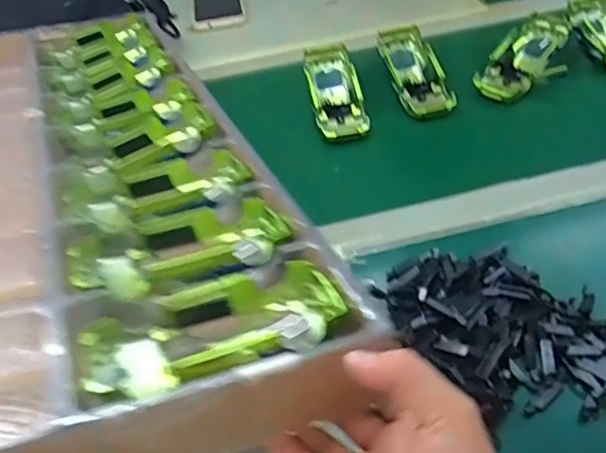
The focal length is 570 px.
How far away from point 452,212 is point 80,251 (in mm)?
301

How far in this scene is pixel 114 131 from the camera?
0.529m

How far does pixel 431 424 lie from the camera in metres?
0.224

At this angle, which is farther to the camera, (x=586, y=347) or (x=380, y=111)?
(x=380, y=111)

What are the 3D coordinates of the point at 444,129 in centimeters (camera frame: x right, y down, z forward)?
(19.0, -13.0, 77.0)

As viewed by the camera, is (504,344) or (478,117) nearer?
(504,344)

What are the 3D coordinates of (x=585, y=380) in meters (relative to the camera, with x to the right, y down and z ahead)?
(0.186, 0.101, 0.377)

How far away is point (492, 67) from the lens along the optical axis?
0.656 m

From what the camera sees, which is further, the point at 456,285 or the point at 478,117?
the point at 478,117

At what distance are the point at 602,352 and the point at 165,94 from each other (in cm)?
45.0

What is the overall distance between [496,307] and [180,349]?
9.12 inches

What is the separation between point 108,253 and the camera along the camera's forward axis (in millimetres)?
377

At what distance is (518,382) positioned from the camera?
384 mm

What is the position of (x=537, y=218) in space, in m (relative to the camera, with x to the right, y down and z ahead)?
(0.202, -0.006, 0.494)

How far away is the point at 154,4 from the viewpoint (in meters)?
0.822

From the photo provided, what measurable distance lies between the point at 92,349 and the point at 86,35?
554 millimetres

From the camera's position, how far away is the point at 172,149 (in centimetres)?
47.1

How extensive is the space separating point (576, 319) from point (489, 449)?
22.3 cm

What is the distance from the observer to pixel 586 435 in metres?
0.364

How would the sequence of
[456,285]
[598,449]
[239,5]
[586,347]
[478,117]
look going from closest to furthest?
[598,449] → [586,347] → [456,285] → [478,117] → [239,5]

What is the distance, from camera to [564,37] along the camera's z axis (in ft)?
2.168

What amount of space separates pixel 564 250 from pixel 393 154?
14.73 inches

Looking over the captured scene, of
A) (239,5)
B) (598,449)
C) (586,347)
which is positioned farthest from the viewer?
(239,5)
